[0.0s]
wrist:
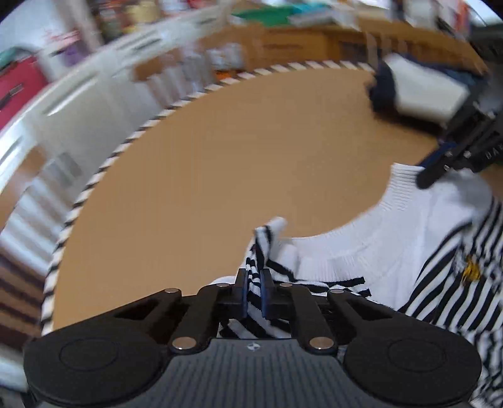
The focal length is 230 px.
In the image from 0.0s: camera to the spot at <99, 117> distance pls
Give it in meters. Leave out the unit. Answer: 0.783
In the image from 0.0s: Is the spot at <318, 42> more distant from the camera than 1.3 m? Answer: No
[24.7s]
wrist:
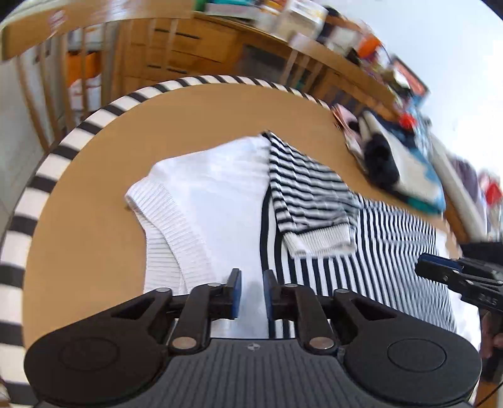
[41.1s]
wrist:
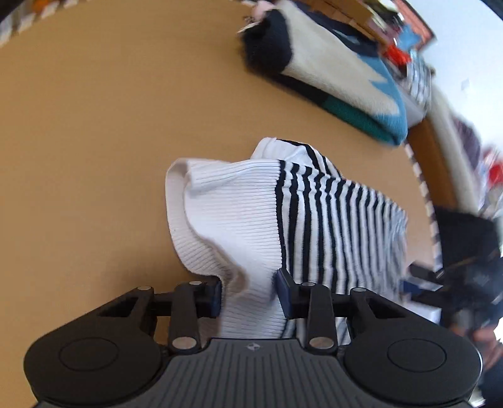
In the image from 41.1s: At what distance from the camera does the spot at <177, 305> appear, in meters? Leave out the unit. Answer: 0.081
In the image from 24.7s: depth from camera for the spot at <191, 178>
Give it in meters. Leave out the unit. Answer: 0.211
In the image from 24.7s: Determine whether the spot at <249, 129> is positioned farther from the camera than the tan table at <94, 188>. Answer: Yes
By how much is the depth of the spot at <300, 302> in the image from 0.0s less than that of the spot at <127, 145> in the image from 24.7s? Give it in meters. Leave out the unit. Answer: 0.120
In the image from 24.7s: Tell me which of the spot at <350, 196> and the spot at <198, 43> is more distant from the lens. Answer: spot at <198, 43>
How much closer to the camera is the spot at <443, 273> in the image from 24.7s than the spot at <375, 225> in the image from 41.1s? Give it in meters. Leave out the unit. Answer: 0.083
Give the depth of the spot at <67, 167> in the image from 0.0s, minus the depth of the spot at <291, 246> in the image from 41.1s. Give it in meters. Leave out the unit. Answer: 0.555
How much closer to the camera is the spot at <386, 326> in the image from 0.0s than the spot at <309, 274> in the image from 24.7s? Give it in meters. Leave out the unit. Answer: 0.157
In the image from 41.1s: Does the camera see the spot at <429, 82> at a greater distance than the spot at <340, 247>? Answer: Yes
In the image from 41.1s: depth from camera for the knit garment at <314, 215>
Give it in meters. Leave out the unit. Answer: 0.197
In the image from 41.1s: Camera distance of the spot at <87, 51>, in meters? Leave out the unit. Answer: 0.144
